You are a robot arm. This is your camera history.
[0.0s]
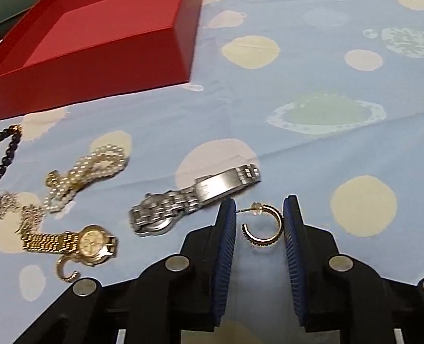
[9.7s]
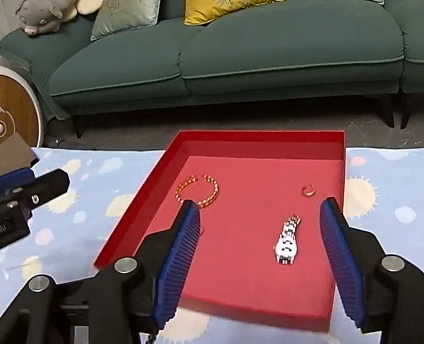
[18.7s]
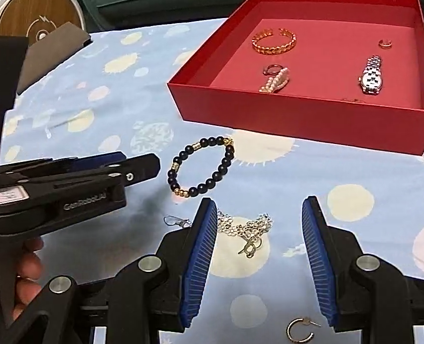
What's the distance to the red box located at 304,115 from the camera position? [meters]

~0.239 m

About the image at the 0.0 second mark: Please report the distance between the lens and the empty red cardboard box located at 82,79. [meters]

~0.225 m

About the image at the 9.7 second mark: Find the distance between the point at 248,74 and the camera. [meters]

~0.884 m

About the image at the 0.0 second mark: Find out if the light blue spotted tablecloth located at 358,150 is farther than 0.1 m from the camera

Yes

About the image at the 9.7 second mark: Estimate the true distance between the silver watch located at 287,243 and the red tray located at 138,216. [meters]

~0.182 m

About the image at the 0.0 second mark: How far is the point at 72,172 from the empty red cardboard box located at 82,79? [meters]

~0.085 m

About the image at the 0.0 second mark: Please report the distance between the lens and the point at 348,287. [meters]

~0.067 m

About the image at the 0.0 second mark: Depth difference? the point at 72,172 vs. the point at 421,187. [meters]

~0.047 m

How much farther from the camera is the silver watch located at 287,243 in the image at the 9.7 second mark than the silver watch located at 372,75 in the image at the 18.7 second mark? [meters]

0.042 m

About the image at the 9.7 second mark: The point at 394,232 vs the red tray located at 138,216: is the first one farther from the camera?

No

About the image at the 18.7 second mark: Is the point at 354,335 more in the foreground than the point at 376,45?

Yes

